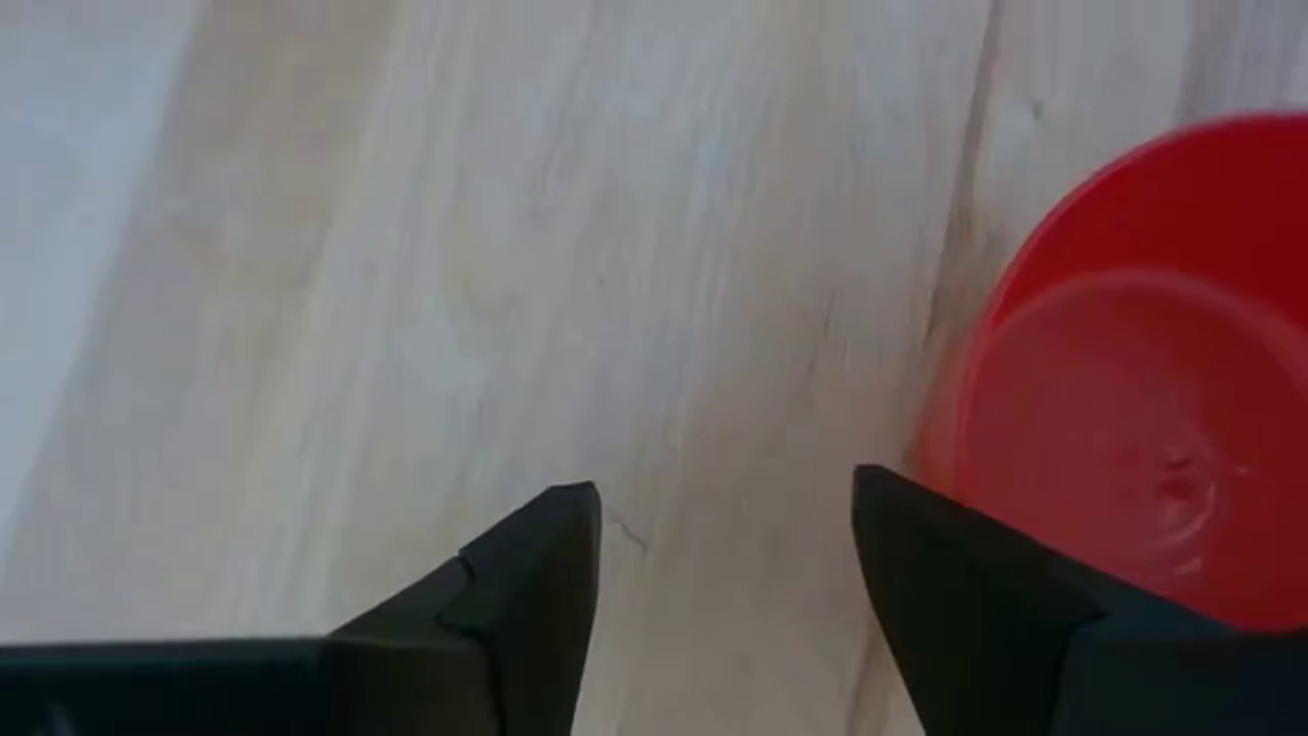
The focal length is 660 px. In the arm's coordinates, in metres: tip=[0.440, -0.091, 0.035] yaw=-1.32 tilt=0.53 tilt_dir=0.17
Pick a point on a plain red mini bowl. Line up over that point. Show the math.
Plain red mini bowl: pixel (1114, 426)
Going straight down, the gripper lands at: (699, 491)
Gap right in the image ~ 0.086 m
Gap up in the image ~ 0.013 m
Image right, in the arm's axes = (cos(yaw), sin(yaw)) = (cos(-1.32), sin(-1.32)) = (0.248, -0.969)
Image up, in the arm's axes = (-sin(yaw), cos(yaw)) = (0.969, 0.248)
Move = gap right * image right + gap up * image up = 0.086 * (0.248, -0.969) + 0.013 * (0.969, 0.248) = (0.034, -0.080) m
Target = tip + move = (0.440, -0.091) + (0.034, -0.080) = (0.474, -0.171) m
Length of the move = sqrt(0.034**2 + (-0.080)**2) = 0.087 m
Already lined up (within 0.02 m)? 0.087 >= 0.02, so no
